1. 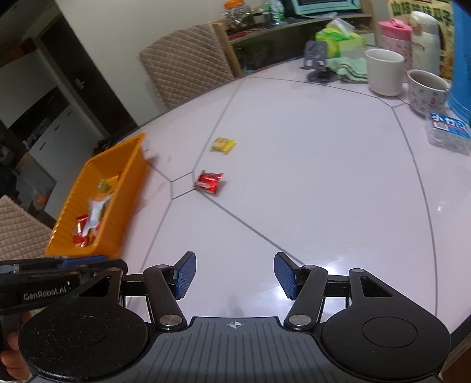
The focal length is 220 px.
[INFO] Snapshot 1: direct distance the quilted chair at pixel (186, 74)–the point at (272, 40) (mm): 636
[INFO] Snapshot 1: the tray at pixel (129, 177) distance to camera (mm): 370
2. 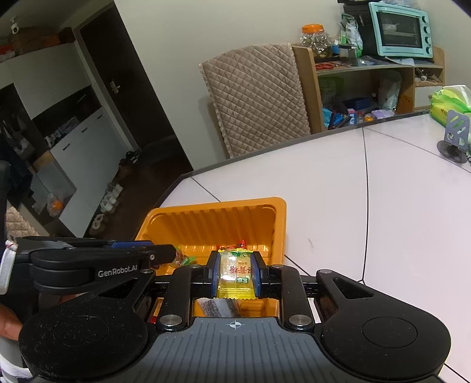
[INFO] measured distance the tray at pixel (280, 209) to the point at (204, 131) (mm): 1158
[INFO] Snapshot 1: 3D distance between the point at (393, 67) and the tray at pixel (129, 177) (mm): 538
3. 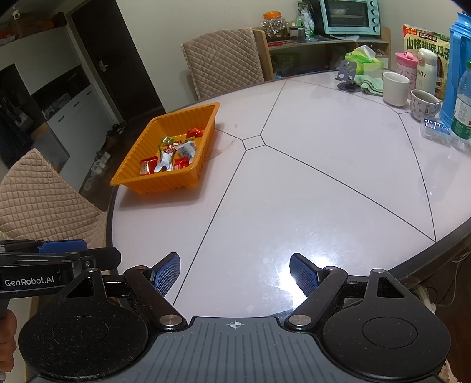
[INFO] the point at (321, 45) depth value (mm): 1231
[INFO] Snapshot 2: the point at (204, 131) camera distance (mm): 1299
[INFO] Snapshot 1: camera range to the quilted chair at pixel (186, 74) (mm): 1018
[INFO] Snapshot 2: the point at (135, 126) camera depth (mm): 2699
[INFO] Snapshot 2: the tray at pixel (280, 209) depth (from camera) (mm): 262
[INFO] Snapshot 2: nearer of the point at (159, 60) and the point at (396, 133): point at (396, 133)
